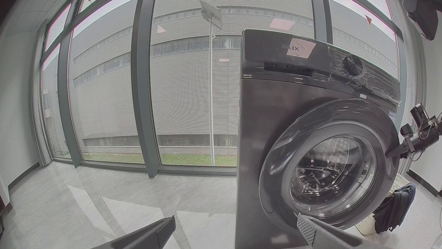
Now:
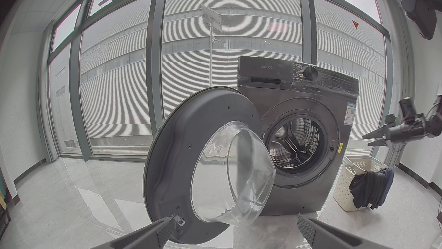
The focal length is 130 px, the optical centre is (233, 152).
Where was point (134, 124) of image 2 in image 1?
[122, 129]
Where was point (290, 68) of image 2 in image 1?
[326, 53]
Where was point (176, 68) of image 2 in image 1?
[167, 64]
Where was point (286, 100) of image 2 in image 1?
[319, 103]
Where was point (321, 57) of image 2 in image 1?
hidden
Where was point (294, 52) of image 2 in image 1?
hidden
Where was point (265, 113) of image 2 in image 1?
[285, 124]
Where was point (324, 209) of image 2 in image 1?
hidden
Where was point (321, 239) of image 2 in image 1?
on the gripper
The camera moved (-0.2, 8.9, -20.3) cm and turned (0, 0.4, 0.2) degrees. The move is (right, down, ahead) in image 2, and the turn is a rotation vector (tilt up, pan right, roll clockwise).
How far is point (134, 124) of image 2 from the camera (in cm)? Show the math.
In image 1: (122, 129)
Lens distortion: too large to triangulate
Estimated depth ≈ 126.9 cm
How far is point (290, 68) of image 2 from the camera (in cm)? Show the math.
In image 1: (326, 53)
Lens distortion: too large to triangulate
Estimated depth ≈ 43.1 cm
